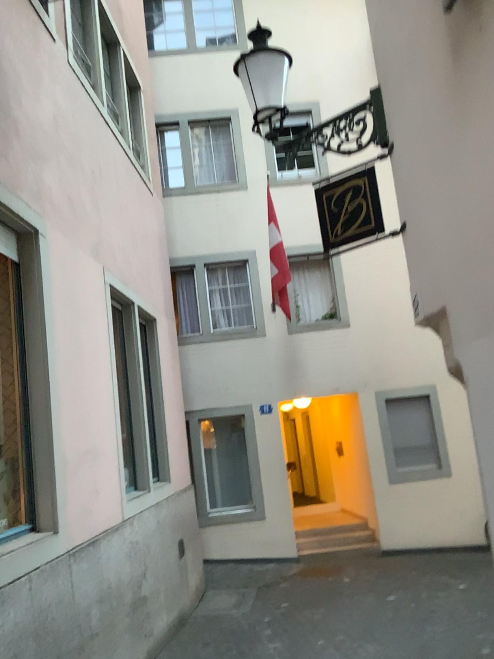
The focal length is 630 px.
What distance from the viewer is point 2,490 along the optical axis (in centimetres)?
365

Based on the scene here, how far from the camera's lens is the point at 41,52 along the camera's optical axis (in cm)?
490

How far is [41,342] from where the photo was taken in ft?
14.1

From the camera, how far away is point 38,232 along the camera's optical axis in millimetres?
4330

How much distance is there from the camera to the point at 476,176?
2790 millimetres

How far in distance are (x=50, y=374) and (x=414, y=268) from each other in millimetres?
2511

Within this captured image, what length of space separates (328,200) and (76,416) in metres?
2.46

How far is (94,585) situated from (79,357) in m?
1.66

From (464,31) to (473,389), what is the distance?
1629mm

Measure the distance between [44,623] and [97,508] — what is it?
4.24ft

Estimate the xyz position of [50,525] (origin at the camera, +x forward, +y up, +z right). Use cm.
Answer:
(415, -129, -130)

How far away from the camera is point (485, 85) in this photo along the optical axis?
2589mm

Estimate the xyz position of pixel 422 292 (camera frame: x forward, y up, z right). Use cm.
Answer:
(366, 22, 102)

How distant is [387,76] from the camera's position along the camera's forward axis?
4.06 meters

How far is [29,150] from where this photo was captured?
437 cm

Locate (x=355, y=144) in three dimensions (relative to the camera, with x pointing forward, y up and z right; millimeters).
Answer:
(4536, 1339, 780)

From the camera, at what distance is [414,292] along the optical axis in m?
3.72
